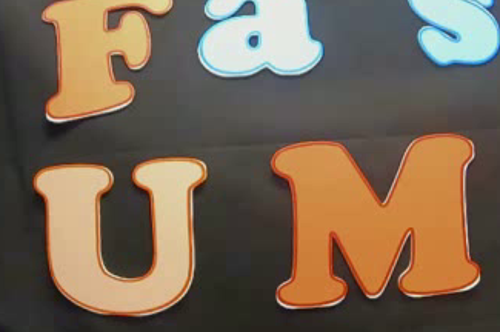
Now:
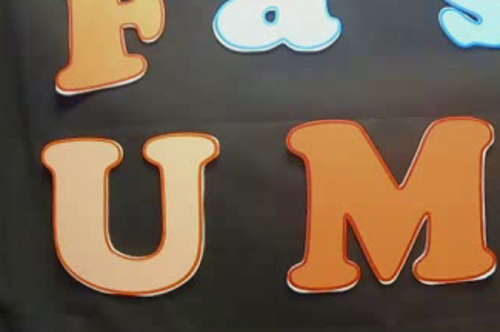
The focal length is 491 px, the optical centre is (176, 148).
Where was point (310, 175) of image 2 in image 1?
[295, 196]
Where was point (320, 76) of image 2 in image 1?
[303, 98]
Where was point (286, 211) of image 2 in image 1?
[274, 231]
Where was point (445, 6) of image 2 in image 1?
[424, 26]
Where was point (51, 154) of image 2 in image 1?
[43, 180]
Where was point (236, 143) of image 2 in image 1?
[223, 166]
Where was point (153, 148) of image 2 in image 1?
[142, 173]
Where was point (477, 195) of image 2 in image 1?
[459, 210]
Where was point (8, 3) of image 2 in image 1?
out of view
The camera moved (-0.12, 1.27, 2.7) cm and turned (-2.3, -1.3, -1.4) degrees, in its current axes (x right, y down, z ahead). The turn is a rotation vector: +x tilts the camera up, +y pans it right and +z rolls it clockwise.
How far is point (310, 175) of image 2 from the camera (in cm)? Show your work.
Match in image 1: (295, 196)
Lens distortion: too large to triangulate
Estimated depth ~ 80.2 cm
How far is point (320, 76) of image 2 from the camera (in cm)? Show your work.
Match in image 1: (303, 98)
Lens distortion: too large to triangulate
Estimated depth ~ 85.2 cm
